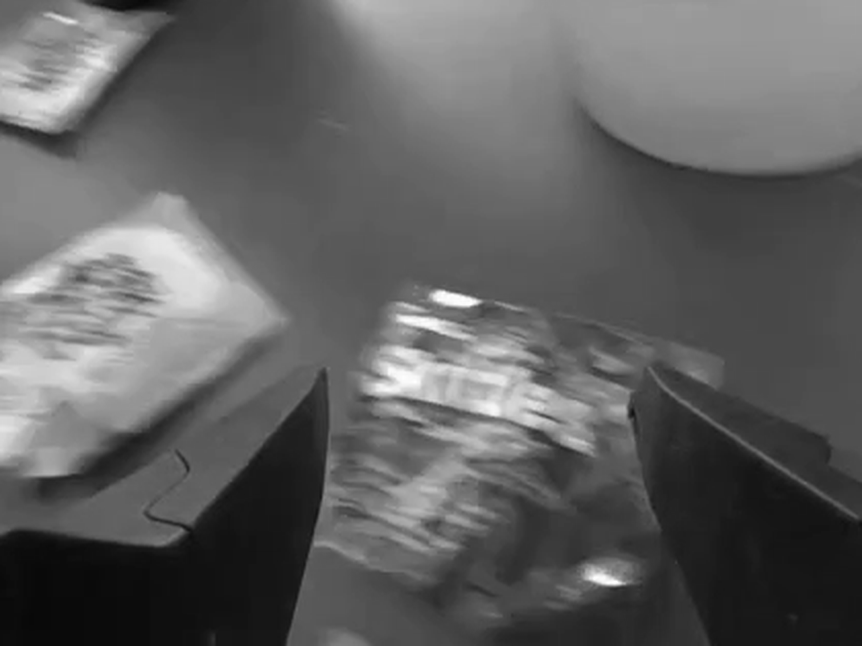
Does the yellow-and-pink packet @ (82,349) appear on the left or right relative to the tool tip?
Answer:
left
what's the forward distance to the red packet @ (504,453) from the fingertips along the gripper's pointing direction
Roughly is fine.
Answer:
approx. 1 inch
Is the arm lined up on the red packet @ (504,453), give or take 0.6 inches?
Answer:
no
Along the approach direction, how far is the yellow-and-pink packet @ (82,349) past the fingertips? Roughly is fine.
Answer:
approx. 3 inches
